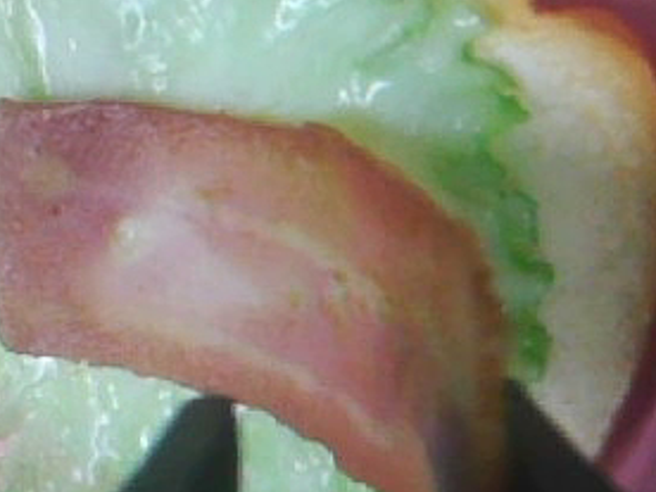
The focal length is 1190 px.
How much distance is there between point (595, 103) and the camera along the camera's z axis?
0.147 metres

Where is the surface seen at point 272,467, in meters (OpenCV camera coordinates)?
(-0.008, 0.032, 0.173)

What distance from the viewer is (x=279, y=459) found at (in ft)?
0.565

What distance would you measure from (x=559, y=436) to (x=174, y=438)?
34 millimetres

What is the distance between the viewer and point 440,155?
0.500ft

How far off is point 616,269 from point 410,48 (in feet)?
0.126

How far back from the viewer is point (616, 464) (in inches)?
6.12

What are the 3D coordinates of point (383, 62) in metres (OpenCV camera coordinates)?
(0.007, -0.024, 0.154)

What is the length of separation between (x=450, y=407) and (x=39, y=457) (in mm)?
104

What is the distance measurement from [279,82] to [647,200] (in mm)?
51

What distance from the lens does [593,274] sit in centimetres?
14.6

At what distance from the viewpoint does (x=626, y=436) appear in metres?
0.154

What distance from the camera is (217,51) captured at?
163 mm

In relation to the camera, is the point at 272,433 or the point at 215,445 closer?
the point at 215,445

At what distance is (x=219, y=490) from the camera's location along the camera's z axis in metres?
0.105

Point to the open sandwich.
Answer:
[281, 115]
